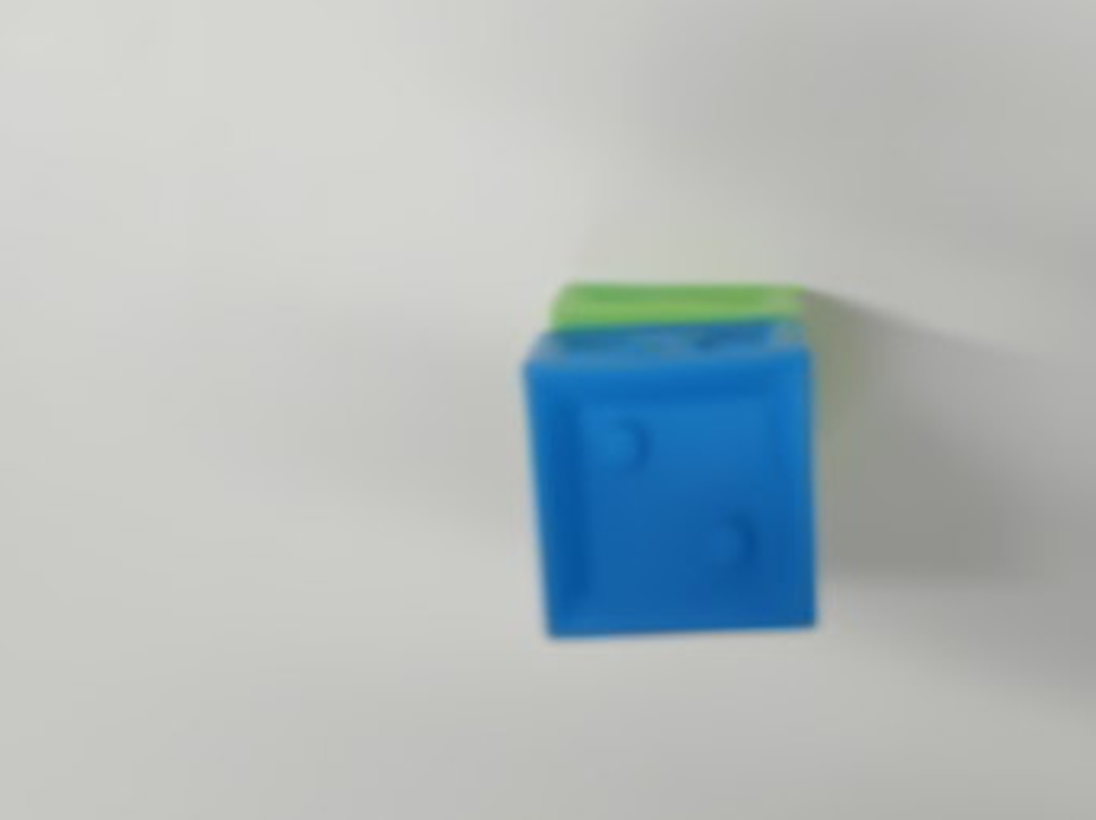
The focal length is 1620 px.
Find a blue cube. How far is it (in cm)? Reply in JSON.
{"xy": [671, 427], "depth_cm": 30.5}
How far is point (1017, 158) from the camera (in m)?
0.395
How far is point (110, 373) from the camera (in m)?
0.411
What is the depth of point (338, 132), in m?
0.394
